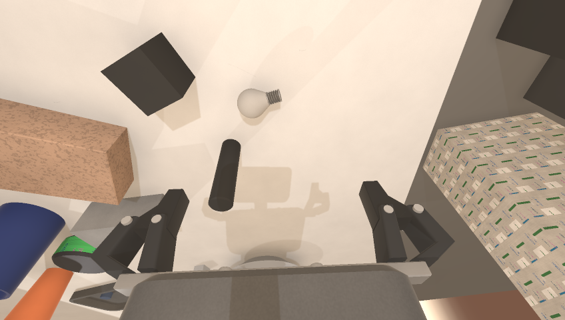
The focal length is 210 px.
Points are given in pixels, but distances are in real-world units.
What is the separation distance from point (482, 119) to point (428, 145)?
263 mm

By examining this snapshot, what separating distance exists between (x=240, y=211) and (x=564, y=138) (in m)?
1.446

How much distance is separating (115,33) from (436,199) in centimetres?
192.4

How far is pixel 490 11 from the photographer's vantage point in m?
0.754

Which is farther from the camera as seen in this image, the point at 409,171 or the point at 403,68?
the point at 409,171

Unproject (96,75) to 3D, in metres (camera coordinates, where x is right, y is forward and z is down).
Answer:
(-0.161, 0.181, -0.073)

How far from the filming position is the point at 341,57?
0.184m

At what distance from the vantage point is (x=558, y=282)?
66.7cm

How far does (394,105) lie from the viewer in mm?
219

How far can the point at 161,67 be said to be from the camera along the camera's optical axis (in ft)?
0.483

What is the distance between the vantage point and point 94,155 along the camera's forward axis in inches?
7.47

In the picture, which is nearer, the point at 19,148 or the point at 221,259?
the point at 19,148

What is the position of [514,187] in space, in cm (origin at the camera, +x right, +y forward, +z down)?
(89.2, 80.5, 10.4)

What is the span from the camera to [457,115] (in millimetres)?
1056

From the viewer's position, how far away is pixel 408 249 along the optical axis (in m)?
2.150

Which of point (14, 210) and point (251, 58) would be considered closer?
point (251, 58)

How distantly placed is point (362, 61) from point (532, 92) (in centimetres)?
134.2
